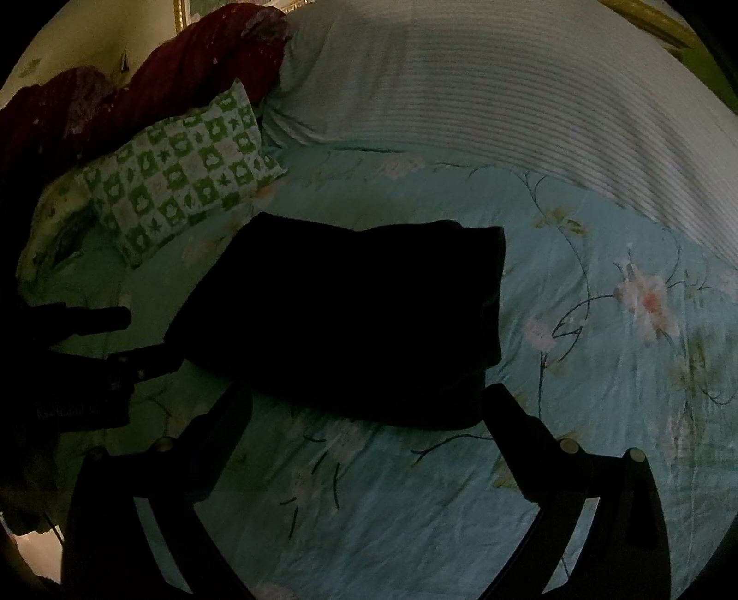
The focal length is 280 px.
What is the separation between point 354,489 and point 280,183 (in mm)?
445

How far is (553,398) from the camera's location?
16.3 cm

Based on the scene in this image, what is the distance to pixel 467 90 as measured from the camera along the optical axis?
0.283 metres

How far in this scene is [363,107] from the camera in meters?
0.380

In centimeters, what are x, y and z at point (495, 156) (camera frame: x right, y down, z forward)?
(17.7, -21.2, 32.5)

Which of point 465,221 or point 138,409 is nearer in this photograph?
point 138,409

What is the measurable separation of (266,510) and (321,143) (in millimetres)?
550

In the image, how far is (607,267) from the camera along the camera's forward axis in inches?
8.71

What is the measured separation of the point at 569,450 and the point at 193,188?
0.508 meters

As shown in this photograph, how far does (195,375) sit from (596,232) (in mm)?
434

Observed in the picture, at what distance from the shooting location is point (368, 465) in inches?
6.10

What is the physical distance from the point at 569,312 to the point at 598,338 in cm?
3.7

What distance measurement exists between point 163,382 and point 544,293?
0.349 m

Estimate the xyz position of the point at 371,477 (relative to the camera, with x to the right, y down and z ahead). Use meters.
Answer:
(0.002, 0.101, 0.150)

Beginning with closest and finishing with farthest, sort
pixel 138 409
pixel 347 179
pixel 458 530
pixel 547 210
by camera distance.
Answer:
pixel 458 530
pixel 138 409
pixel 547 210
pixel 347 179

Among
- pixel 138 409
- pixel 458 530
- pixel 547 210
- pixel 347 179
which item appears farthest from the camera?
pixel 347 179

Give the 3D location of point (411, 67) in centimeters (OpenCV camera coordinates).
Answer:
(6.2, -34.7, 29.5)

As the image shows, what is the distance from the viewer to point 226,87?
0.335 m

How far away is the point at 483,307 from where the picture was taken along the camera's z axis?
15.1 centimetres

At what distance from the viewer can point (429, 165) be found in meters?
0.354

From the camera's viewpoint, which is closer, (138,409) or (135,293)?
(138,409)

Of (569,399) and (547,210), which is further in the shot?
(547,210)

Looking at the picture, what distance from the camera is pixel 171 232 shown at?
359 millimetres
